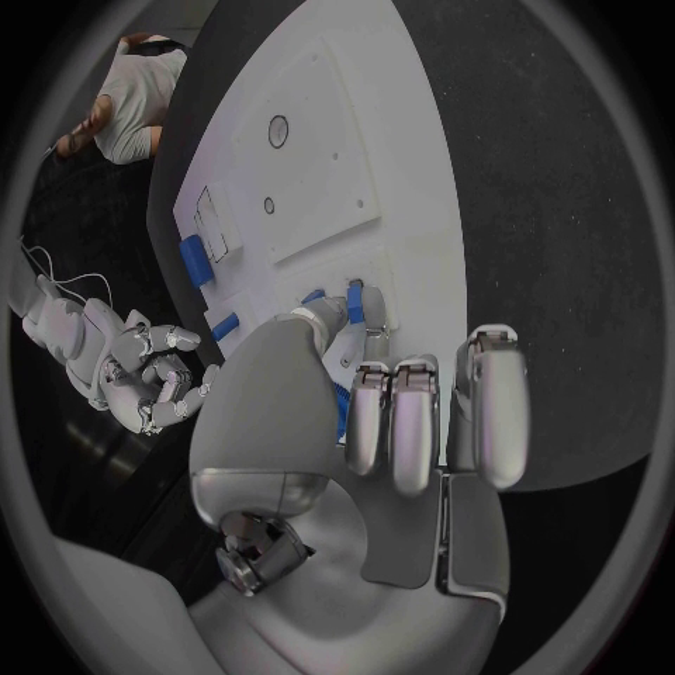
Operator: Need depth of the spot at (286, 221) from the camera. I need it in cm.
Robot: 13.7
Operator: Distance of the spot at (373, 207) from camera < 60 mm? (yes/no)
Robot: No
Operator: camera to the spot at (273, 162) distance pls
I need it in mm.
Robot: 118
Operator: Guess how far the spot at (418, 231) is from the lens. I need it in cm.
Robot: 10.6
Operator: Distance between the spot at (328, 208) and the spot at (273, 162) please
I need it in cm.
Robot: 5.8
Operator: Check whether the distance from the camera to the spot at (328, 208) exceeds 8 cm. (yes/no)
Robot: Yes
